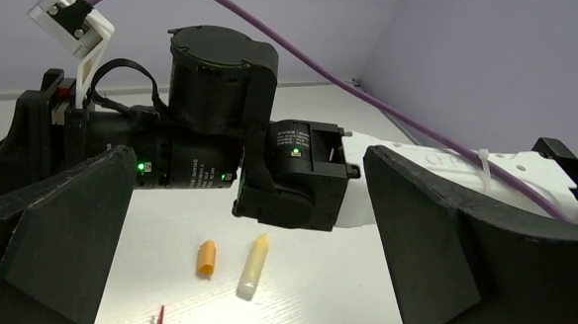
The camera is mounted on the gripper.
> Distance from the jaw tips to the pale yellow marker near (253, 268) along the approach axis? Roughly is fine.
Estimated 9 centimeters.
